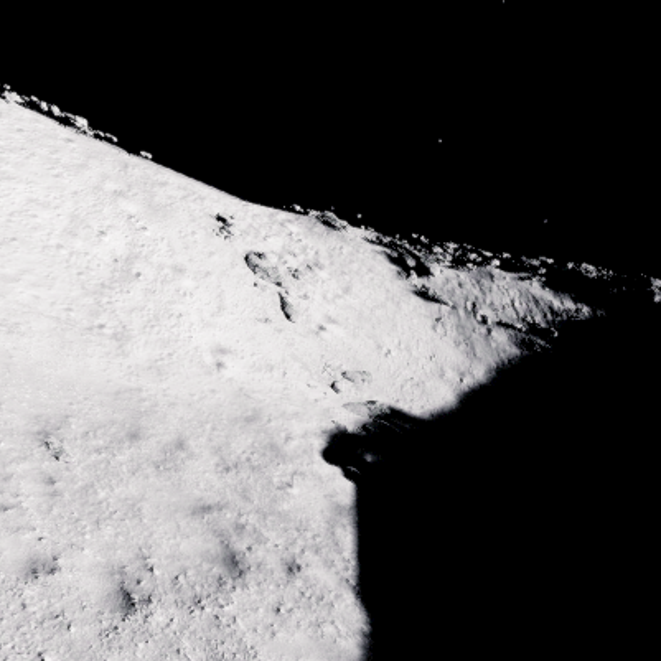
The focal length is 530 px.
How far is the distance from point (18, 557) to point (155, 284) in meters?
16.2

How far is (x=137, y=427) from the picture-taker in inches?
445

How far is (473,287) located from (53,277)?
28.8 meters

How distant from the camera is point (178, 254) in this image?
80.0ft

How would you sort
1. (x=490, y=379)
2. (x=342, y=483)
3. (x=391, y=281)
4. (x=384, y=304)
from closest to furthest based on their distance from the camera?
(x=342, y=483)
(x=490, y=379)
(x=384, y=304)
(x=391, y=281)

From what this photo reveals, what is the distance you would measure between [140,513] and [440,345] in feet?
78.8

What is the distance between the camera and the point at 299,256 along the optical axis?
32467mm

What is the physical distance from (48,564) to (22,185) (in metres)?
18.8

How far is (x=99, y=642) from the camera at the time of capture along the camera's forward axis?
16.7 feet

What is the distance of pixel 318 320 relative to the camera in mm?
27107

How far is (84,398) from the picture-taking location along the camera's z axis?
11.3 meters

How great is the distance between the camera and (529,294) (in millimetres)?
39090

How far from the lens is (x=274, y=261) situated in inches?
1165

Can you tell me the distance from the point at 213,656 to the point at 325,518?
18.9 feet

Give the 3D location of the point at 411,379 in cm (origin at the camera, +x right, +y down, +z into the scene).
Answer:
(377, 242, 2544)

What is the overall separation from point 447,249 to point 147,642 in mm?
40755

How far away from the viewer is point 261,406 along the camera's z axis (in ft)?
53.5

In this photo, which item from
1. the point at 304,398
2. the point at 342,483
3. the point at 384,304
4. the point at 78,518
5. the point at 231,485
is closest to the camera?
the point at 78,518

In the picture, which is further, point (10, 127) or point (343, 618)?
point (10, 127)

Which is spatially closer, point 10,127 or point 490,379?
point 10,127

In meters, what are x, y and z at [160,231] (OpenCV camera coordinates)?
(-8.23, -4.72, 25.18)

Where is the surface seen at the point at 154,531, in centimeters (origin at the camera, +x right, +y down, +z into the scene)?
(-276, 315, 783)

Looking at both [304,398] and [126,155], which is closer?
[304,398]
